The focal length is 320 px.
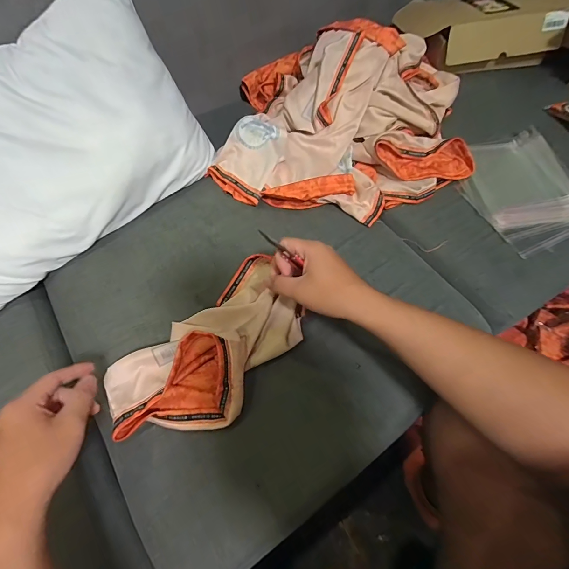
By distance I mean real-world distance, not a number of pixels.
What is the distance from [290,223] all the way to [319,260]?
23.5cm

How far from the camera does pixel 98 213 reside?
503 mm

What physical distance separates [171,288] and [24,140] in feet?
0.91

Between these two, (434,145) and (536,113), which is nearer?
(434,145)

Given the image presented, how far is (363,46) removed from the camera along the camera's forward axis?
1.973 feet

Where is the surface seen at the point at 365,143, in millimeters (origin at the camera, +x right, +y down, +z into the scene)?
(149, -260, 597)

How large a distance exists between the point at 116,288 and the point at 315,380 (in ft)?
1.09

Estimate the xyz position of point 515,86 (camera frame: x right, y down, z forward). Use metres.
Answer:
(0.533, -0.457, 0.749)

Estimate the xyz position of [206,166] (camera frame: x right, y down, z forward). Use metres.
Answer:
(-0.147, -0.222, 0.608)

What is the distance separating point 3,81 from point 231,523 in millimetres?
633

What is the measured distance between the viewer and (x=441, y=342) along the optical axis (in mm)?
313

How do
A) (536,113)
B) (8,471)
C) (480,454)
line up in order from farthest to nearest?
(536,113), (480,454), (8,471)

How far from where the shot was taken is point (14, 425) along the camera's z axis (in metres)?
0.28

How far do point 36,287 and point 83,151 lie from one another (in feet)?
0.75

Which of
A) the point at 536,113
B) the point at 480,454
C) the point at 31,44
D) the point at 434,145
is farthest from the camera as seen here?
the point at 536,113

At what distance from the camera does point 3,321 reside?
49.4 cm

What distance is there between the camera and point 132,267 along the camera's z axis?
0.52 m

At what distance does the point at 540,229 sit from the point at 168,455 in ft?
2.15

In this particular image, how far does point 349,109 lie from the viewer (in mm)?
607

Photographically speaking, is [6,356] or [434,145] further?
[434,145]

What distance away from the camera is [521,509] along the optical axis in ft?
1.04

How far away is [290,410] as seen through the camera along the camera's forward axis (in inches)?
16.48

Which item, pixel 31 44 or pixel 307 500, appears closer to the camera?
pixel 307 500
